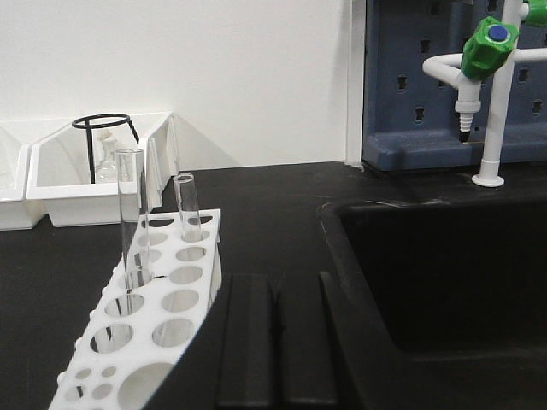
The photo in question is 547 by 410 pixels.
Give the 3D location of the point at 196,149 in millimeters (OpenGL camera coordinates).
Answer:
(-143, 81, -787)

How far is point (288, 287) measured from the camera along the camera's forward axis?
0.105 m

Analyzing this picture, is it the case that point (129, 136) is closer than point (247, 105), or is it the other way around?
point (129, 136)

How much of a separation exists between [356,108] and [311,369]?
2.348 feet

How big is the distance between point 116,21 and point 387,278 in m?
0.595

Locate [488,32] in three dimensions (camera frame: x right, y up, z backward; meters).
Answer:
(0.198, 0.147, -0.394)

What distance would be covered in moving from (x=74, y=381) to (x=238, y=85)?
60.3 centimetres

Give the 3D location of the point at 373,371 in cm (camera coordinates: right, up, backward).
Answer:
(1.7, -3.0, -7.3)

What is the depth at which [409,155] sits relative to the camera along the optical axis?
0.681 m

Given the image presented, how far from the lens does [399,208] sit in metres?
0.604

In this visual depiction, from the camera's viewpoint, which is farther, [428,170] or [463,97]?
[428,170]

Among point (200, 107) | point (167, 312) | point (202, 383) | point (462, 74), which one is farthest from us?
point (200, 107)

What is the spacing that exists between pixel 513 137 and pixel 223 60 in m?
0.504

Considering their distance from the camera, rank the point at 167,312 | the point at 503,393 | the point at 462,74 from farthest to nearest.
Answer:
the point at 503,393
the point at 462,74
the point at 167,312

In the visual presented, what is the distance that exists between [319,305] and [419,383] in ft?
0.106

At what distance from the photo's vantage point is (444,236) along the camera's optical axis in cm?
61.9

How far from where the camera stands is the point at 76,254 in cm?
52.6

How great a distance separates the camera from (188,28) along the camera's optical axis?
2.323ft

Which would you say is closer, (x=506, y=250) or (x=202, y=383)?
(x=202, y=383)

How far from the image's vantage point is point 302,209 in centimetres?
61.4

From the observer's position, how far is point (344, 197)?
0.643m

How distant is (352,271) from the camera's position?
461 millimetres

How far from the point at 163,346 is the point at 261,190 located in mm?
462
